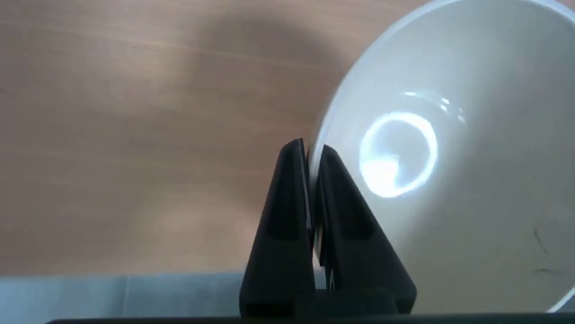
Question: What's the range from the camera to point x=286, y=86? In m, please.
Answer: 0.212

Question: Can you measure point x=7, y=193 to point x=47, y=227? In m, please.
Answer: 0.029

Question: Estimate the distance between the camera and point x=60, y=112. In m, please.
Answer: 0.175

Question: Camera distance of point x=243, y=195? In m, please.
Answer: 0.203

Question: Compute the norm of the vector from point x=243, y=195 to point x=51, y=120. In m, please.
Answer: 0.125

Question: Is it more than 0.08 m from the camera to point x=46, y=124? True or false?
Answer: True.

